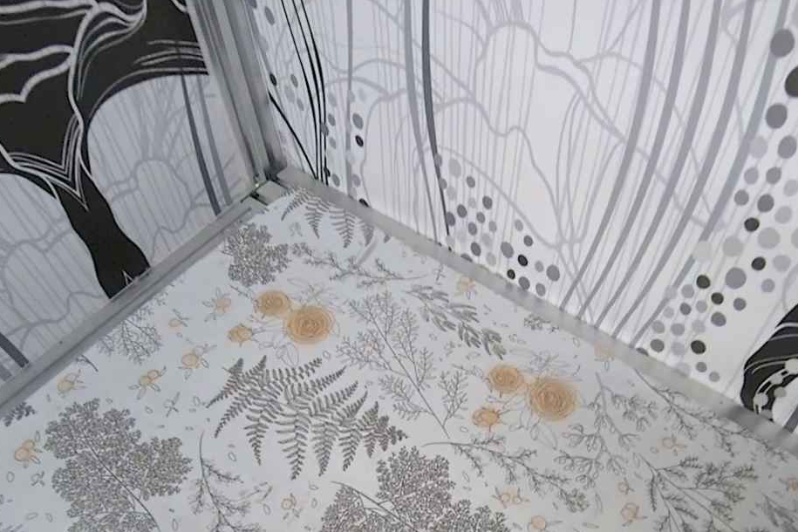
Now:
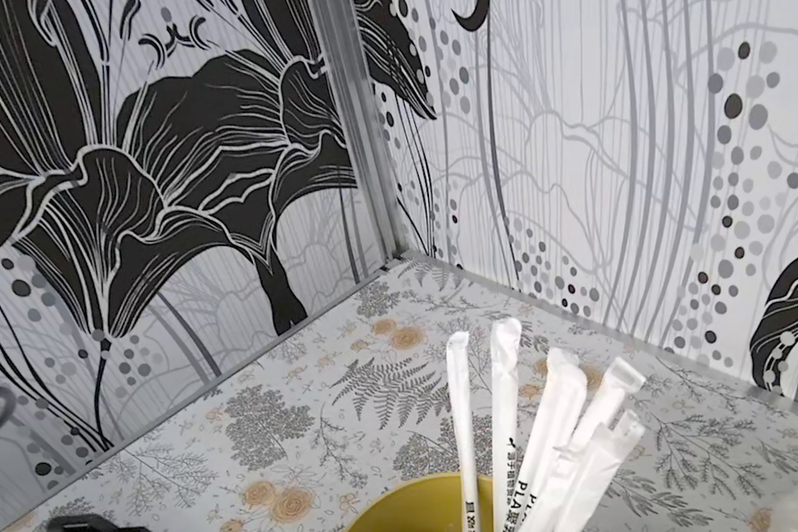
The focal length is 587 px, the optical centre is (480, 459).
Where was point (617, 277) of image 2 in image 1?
[587, 259]
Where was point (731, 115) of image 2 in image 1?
[793, 92]
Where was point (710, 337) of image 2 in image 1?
[697, 347]
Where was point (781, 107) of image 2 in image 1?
out of view
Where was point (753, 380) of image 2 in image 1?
[740, 400]
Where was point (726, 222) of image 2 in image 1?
[749, 225]
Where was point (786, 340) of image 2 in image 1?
[791, 368]
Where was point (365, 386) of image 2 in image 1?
[260, 406]
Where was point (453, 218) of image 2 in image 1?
[357, 139]
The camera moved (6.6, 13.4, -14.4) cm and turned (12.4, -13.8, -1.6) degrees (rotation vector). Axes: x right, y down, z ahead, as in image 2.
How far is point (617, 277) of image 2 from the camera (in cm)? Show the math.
In image 1: (587, 259)
Lens distortion: small, but non-square pixels can throw off triangulation
Depth ≈ 62.2 cm
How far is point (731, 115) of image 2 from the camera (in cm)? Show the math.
In image 1: (793, 92)
Lens distortion: small, but non-square pixels can throw off triangulation
Depth ≈ 46.0 cm
